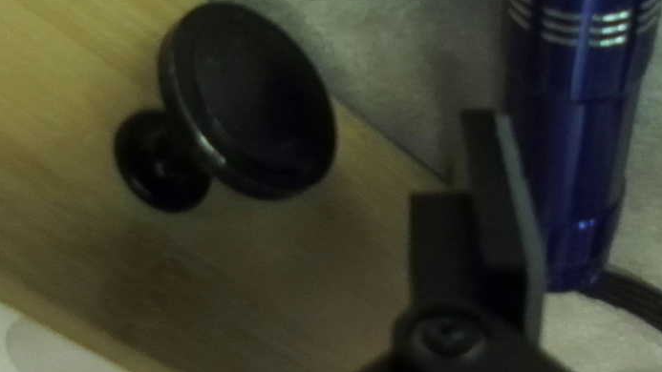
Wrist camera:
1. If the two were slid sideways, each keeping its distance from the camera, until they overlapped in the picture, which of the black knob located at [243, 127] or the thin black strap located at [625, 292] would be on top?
the black knob
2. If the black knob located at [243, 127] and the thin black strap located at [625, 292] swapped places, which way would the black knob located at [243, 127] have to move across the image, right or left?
right
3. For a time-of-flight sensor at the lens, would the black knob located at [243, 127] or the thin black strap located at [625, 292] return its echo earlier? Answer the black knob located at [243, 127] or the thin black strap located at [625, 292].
the black knob
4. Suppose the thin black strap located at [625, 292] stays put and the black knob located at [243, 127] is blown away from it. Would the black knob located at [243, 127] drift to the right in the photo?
no
